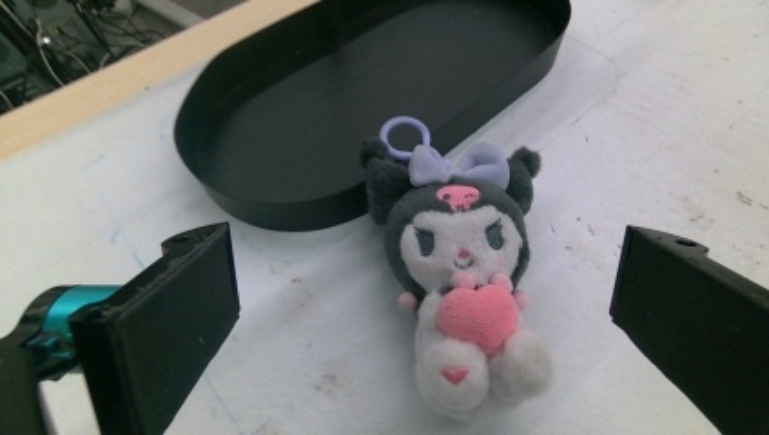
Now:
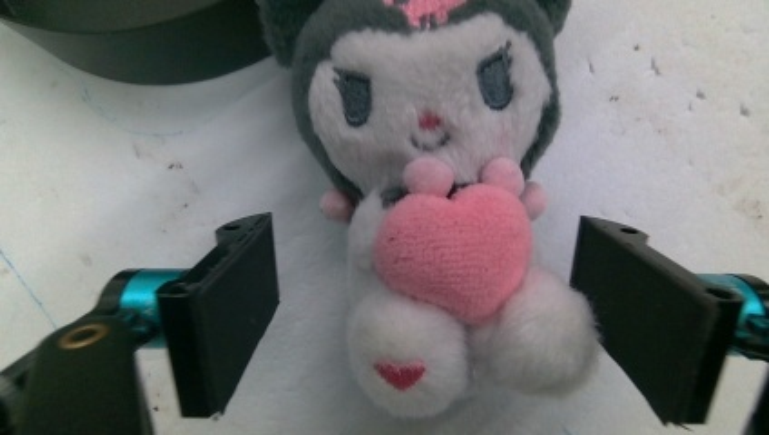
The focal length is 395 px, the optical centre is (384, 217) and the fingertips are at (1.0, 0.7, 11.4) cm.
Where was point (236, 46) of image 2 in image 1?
[341, 212]
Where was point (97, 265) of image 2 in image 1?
[241, 342]
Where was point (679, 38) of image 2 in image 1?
[602, 214]
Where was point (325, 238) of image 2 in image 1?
[392, 329]
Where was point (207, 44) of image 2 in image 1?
[327, 211]
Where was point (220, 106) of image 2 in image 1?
[325, 245]
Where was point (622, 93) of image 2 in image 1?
[573, 244]
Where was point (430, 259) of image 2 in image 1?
[468, 316]
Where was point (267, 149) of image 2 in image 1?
[354, 272]
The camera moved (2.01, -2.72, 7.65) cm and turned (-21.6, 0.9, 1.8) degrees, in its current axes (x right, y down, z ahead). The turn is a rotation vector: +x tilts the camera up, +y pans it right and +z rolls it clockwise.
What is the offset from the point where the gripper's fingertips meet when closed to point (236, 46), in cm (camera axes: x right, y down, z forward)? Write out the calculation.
In image 1: (341, 212)
Lens distortion: small
Without the rotation = (341, 212) rotated by (21.6, -0.9, -1.8) degrees = (328, 56)
Disparity in x = 328 - 236 = 92 px
Pixels from centre = 328 - 384 = -56 px
Depth = (focal length * move right - pixels from centre * move ahead) / disparity = (395 * 2.01 - (-56) * 7.65) / 92 = (793.95 - (-428.4)) / 92 = 1222.35 / 92 = 13.3 cm
Right of the camera = (x - centre x) * depth / focal length = (236 - 384) * 13.3 / 395 = -5.0 cm
Down from the camera = (y - centre y) * depth / focal length = (46 - 217) * 13.3 / 395 = -5.8 cm
Offset = (right, down, depth) - fingertips = (-5.0, -5.8, 13.3) - (1.0, 0.7, 11.4) = (-6.0, -6.5, 1.9) cm
Would the fingertips close on that exact spot? no
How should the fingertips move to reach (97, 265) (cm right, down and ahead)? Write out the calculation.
In image 1: (241, 342)
Lens distortion: small
Without the rotation = (241, 342) rotated by (21.6, -0.9, -1.8) degrees = (242, 194)
Disparity in x = 242 - 97 = 145 px
Pixels from centre = 242 - 384 = -142 px
Depth = (focal length * move right - pixels from centre * move ahead) / disparity = (395 * 2.01 - (-142) * 7.65) / 145 = (793.95 - (-1086.3)) / 145 = 1880.25 / 145 = 13.0 cm
Right of the camera ~ -9.6 cm
Down from the camera ~ 1.6 cm
Offset = (right, down, depth) - fingertips = (-9.6, 1.6, 13.0) - (1.0, 0.7, 11.4) = (-10.6, 0.9, 1.6) cm
Would the fingertips close on that exact spot? no
